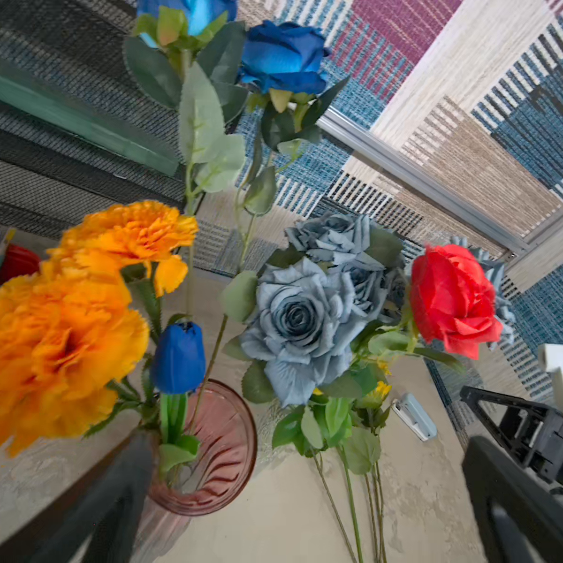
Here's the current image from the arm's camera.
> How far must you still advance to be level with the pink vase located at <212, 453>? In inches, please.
Approx. 5 in.
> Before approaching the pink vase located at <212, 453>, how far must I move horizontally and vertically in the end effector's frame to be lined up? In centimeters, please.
Left 10 cm, down 18 cm.
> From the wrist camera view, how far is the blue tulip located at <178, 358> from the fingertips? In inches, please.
Approx. 5 in.
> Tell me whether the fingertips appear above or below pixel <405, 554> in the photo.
Above.
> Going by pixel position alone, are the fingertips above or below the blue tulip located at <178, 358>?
Below.
